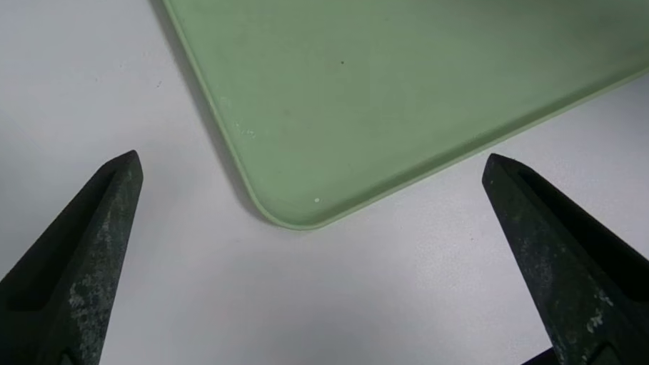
The offset in depth of pixel (213, 216) relative to pixel (548, 201) is 0.168 meters.
Pixel (23, 3) has a depth from the camera of 0.255 meters.
Along the camera's viewing axis, pixel (298, 313) is 0.284 meters out.
Between pixel (74, 344) and pixel (402, 29), the nearer to the camera turns out to be pixel (74, 344).
Pixel (245, 122) has a depth from the camera of 0.280 meters.
